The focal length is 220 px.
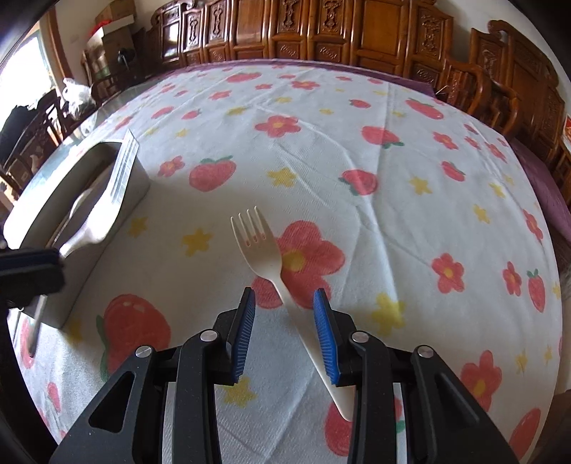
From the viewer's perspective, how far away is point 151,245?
164mm

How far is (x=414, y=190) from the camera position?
7.08 inches

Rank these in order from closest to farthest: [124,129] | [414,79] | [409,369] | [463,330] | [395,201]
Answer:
[409,369]
[463,330]
[395,201]
[124,129]
[414,79]

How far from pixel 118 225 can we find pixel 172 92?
42.2 cm

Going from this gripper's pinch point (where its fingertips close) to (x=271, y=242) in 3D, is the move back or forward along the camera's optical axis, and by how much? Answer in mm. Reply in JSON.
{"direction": "forward", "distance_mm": 25}

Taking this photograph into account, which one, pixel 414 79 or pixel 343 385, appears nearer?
pixel 343 385

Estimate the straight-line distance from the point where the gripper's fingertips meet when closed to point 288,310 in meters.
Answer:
0.008

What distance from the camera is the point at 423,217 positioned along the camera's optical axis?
0.533ft

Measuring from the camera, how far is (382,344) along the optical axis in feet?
0.230

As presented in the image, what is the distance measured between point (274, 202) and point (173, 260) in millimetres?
94

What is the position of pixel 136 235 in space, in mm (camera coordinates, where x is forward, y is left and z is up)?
(171, 137, 5)

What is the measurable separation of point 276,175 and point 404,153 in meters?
0.150

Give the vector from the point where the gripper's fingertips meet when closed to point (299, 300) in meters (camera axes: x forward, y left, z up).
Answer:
(0.006, -0.009, -0.001)

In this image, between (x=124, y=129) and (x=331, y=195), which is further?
(x=124, y=129)

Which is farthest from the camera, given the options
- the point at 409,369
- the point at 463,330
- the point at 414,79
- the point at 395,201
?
the point at 414,79

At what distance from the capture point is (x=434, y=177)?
18.9 centimetres

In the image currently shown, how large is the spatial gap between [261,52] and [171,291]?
1317 mm

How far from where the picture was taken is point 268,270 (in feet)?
0.476

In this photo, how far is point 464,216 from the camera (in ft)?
0.530

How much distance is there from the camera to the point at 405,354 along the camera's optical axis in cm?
7.0

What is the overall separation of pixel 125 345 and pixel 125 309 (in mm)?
29

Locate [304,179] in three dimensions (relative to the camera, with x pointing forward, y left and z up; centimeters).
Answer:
(19.0, -1.8, 5.5)

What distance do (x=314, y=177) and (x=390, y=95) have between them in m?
0.301

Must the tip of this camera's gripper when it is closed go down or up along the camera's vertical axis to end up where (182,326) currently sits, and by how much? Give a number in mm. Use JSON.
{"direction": "down", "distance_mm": 21}

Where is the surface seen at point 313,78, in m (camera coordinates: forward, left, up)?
(0.353, -0.060, 0.328)

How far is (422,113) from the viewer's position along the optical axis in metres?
0.275

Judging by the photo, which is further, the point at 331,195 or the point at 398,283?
the point at 331,195
